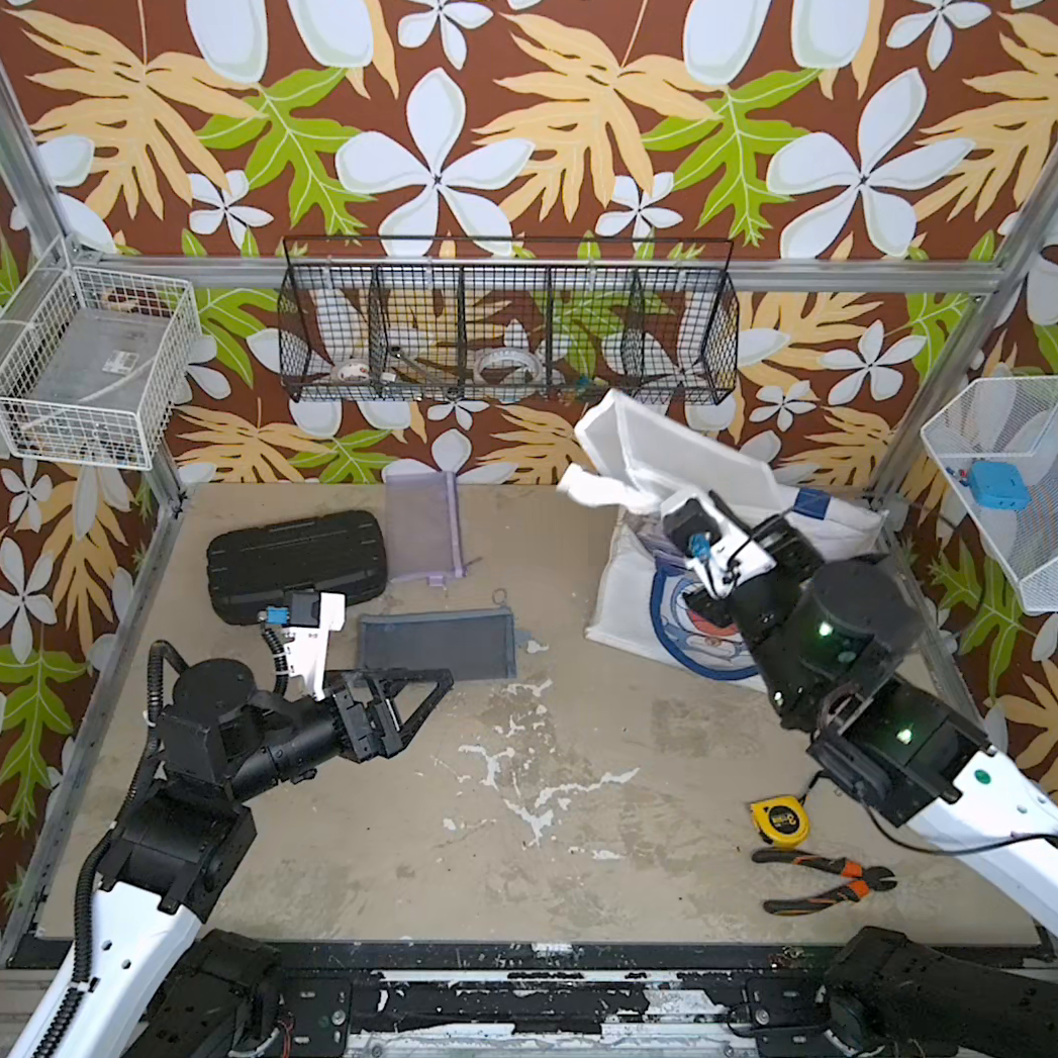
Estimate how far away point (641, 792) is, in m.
0.909
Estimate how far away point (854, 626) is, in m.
0.453
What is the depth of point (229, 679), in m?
0.535
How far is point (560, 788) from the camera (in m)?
0.916
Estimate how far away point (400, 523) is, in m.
1.187
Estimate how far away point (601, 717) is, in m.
0.975
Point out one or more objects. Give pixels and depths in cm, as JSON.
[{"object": "yellow tape measure", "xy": [779, 821], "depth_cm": 86.5}, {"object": "orange black pliers", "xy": [857, 879], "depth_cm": 84.0}]
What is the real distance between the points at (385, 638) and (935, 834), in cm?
73.3
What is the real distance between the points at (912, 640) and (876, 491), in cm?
91.6
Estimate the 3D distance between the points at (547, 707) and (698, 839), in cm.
24.3
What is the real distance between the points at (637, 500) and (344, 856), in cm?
56.8
